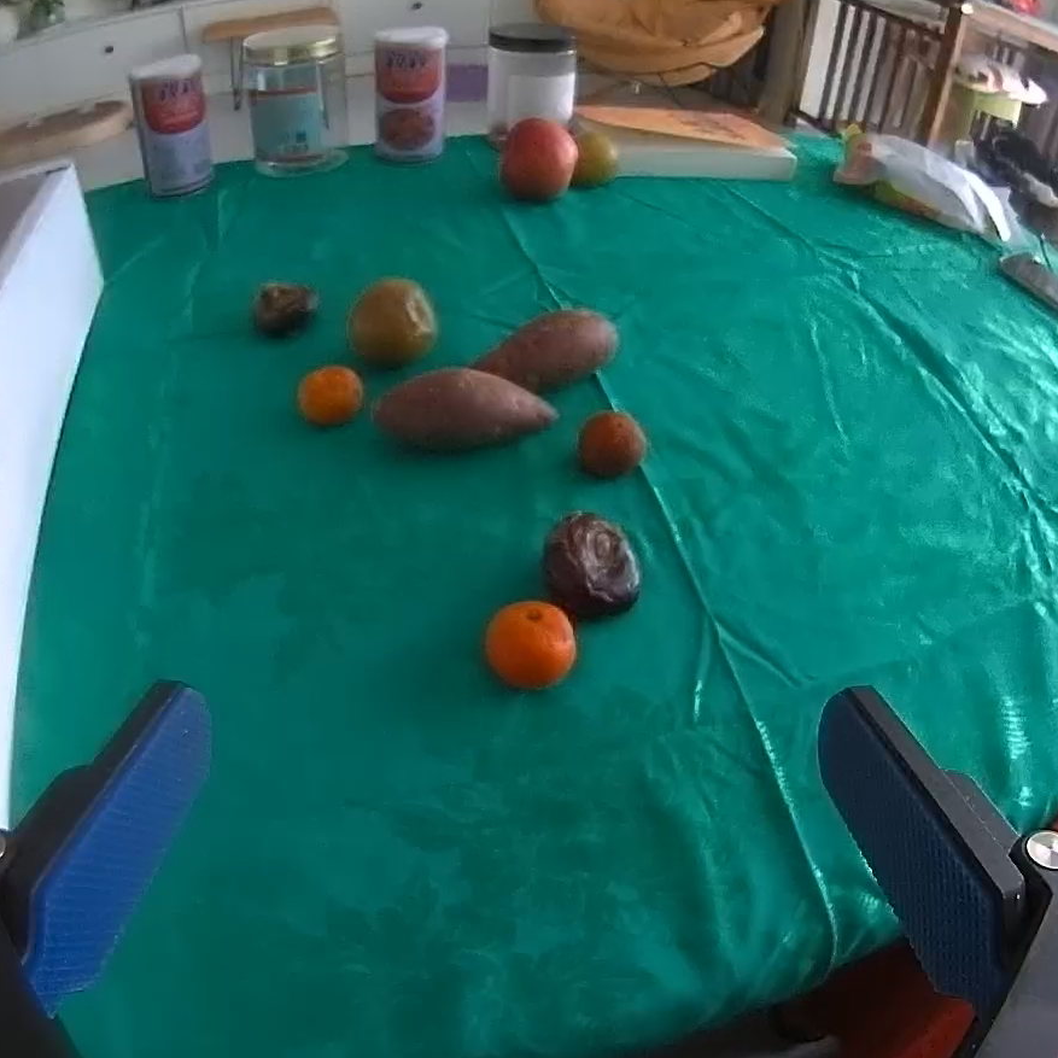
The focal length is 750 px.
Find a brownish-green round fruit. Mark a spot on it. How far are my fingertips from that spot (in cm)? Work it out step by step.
Where the fingertips would meet: pixel (507, 669), depth ~ 13.1 cm
Brownish-green round fruit: pixel (391, 321), depth ~ 38.1 cm
Forward = object depth - fingertip depth = 38.1 - 13.1 = 25.0 cm
Right of the fingertips ~ -6.1 cm
Down from the fingertips ~ -11.5 cm
Distance = sqrt(forward**2 + right**2 + down**2) = sqrt(25.0**2 + (-6.1)**2 + (-11.5)**2) = 28.2 cm
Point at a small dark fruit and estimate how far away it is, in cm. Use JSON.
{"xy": [284, 308], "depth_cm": 41.3}
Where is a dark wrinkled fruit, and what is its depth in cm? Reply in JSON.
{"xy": [590, 562], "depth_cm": 28.8}
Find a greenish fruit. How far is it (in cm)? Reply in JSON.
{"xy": [594, 157], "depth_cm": 57.9}
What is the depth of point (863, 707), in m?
0.096
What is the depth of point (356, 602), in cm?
29.6
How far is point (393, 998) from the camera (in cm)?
18.7
